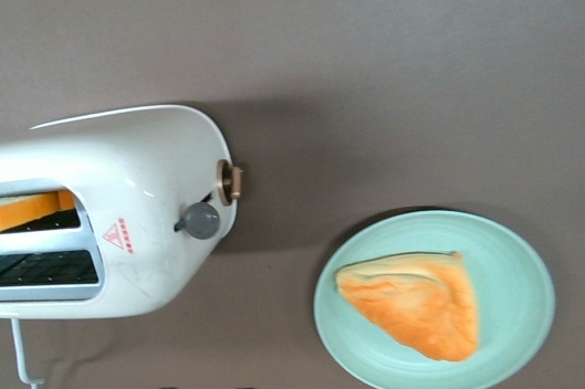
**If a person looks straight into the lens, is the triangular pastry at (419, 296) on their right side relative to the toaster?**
no

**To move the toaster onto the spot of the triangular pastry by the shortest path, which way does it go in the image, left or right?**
right

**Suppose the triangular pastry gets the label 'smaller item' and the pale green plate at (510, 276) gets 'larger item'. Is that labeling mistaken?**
no

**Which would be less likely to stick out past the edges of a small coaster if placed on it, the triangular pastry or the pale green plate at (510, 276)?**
the triangular pastry

